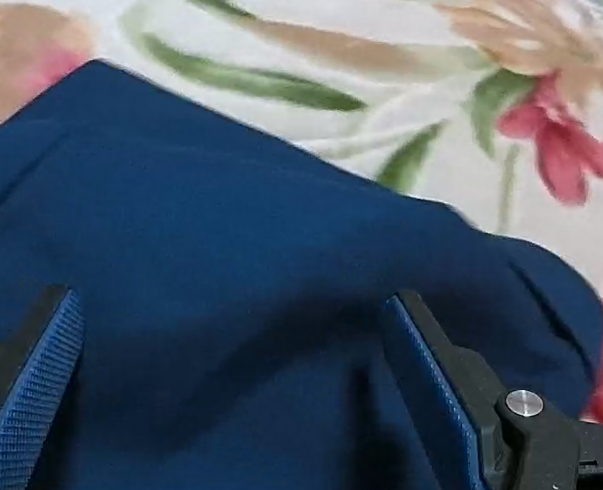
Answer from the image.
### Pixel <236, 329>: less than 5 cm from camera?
No.

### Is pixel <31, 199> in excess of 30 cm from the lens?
No.

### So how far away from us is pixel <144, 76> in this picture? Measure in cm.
25.5 cm.

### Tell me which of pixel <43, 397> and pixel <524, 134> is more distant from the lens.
Pixel <524, 134>.

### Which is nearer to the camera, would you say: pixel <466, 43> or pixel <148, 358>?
Pixel <148, 358>.

